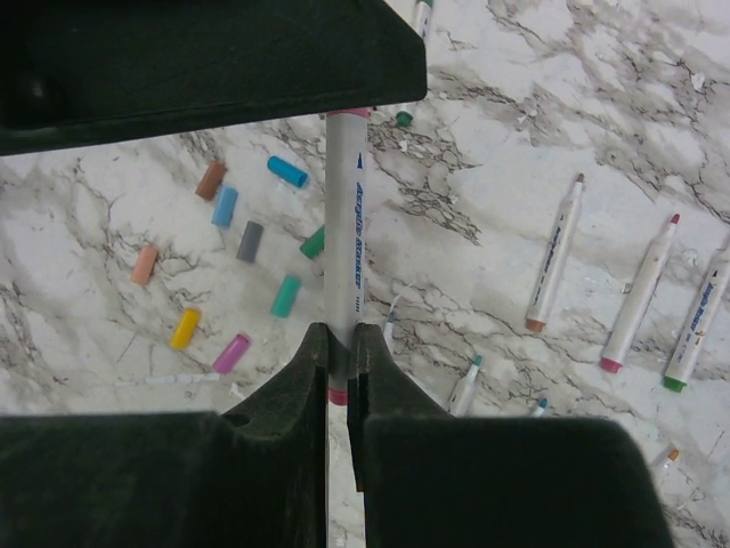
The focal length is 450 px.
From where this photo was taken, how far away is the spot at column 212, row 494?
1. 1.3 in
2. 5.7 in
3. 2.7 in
1
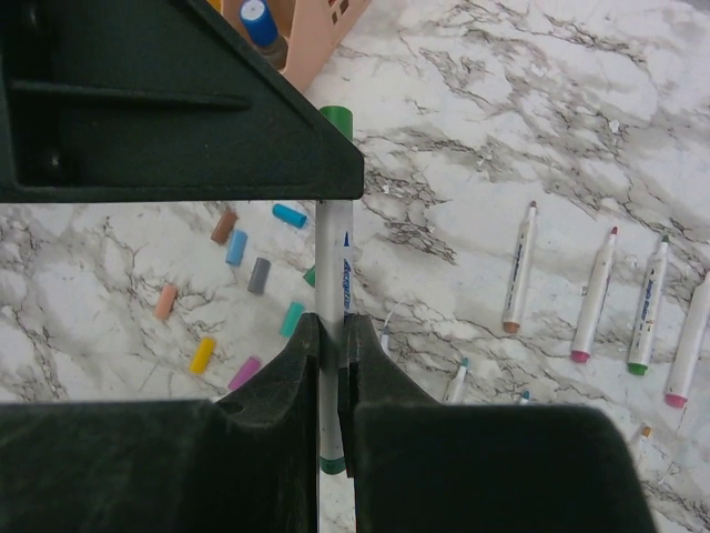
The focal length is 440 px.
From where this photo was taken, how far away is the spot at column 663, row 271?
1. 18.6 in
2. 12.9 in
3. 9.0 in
2
